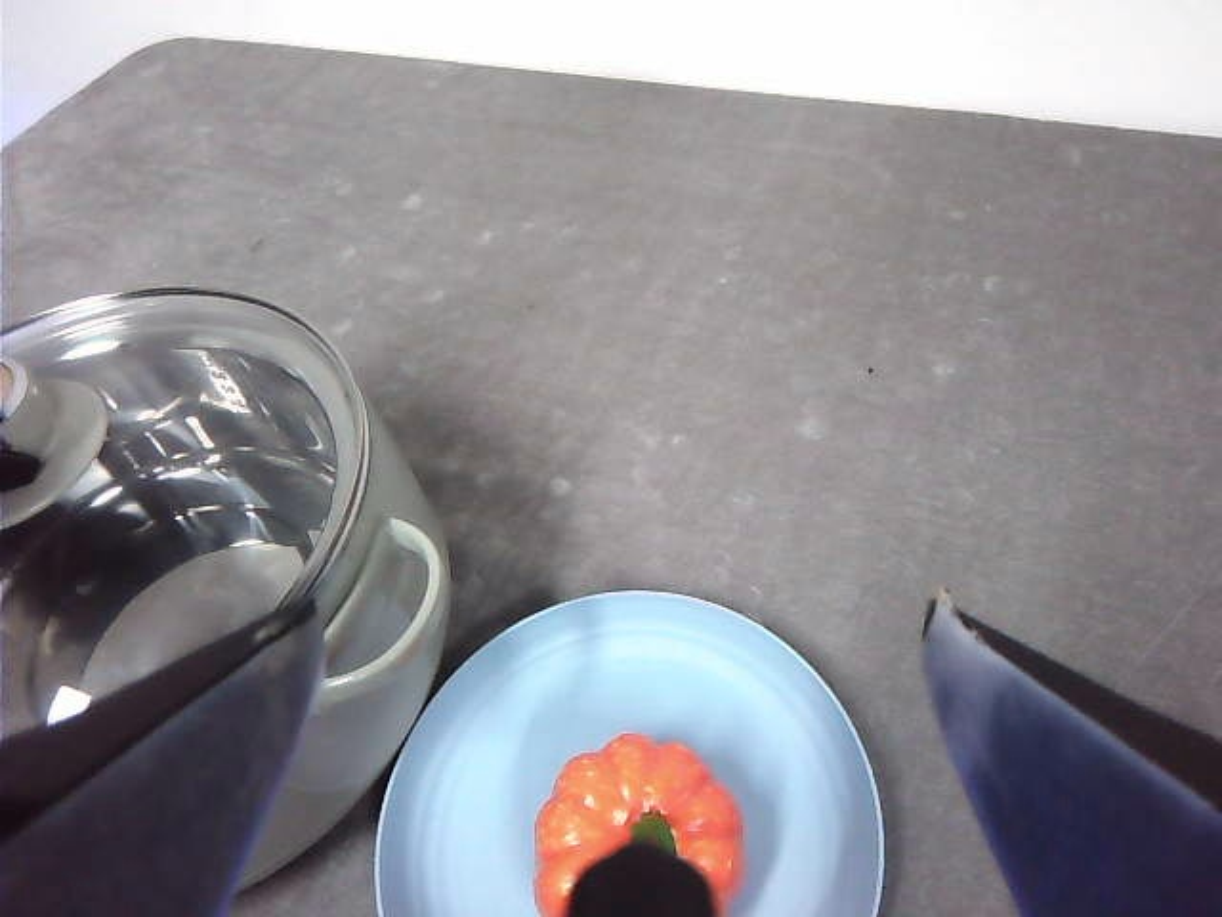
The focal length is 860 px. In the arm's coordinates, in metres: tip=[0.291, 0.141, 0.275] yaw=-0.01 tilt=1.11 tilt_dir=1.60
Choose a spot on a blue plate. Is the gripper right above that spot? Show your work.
Blue plate: at (663, 667)
Where the gripper would land: (652, 865)
Offset right in the picture ≈ 0.003 m
Offset up in the picture ≈ 0.127 m
Picture right, in the arm's axes = (cos(yaw), sin(yaw)) = (cos(-0.01), sin(-0.01)) = (1.000, -0.010)
Picture up, in the arm's axes = (-sin(yaw), cos(yaw)) = (0.010, 1.000)
Move = offset right × picture right + offset up × picture up = 0.003 × (1.000, -0.010) + 0.127 × (0.010, 1.000) = (0.004, 0.127) m
Goal = tip + move = (0.291, 0.141) + (0.004, 0.127) = (0.295, 0.268) m
Length of the move = √(0.004² + 0.127²) = 0.127 m
Lined up (within 0.02 m)? 0.127 ≥ 0.02, so no
